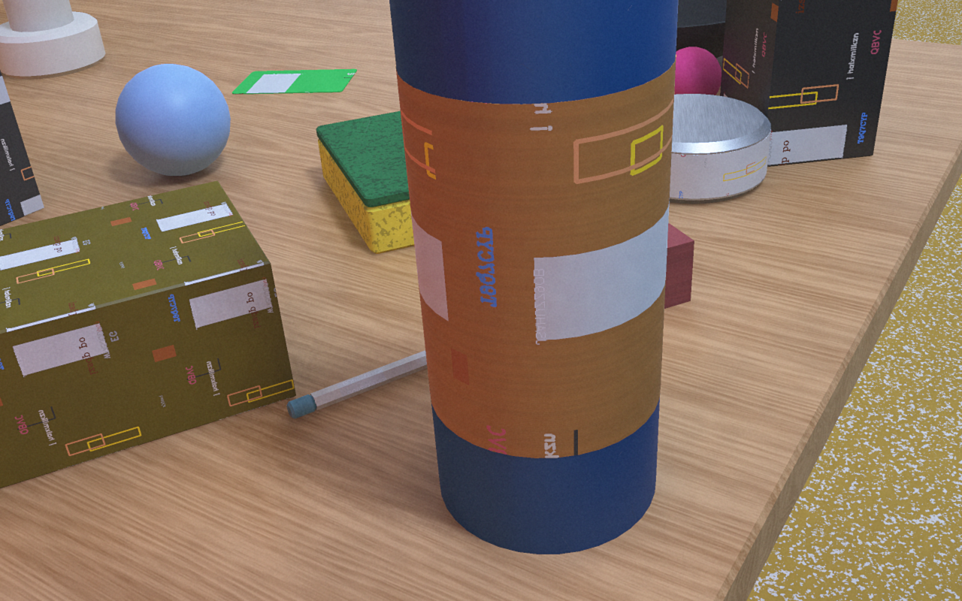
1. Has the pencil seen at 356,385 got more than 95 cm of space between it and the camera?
No.
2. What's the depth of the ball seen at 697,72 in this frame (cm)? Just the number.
62.0
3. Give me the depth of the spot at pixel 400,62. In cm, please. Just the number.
25.1
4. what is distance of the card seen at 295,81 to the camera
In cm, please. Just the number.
74.5
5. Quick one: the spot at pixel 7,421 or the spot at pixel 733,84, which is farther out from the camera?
spot at pixel 733,84
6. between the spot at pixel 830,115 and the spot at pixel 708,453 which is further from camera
spot at pixel 830,115
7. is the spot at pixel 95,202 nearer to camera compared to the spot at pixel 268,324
No.
